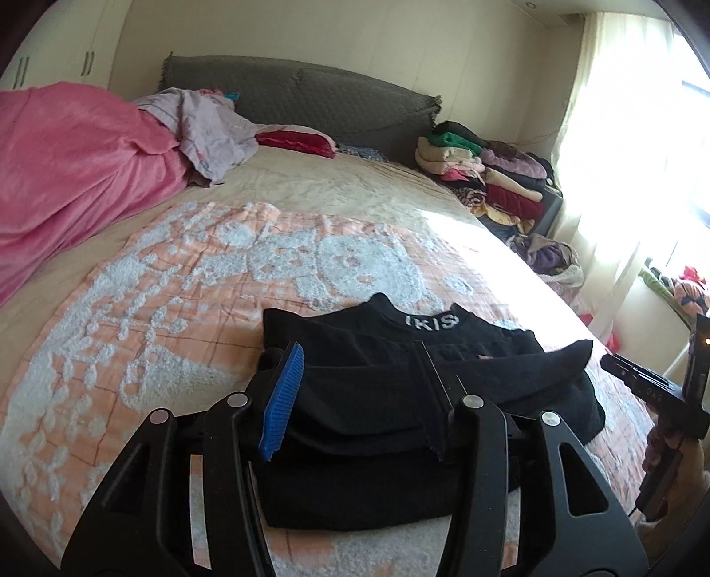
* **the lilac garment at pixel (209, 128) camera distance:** 0.68 meters.
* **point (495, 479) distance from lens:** 0.04 meters.
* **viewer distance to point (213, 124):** 0.71 meters.
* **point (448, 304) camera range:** 0.42 meters.
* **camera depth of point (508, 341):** 0.35 meters.
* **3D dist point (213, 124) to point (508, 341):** 1.00 meters.
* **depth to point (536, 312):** 0.49 meters.
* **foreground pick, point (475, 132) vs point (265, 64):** Point (265, 64).
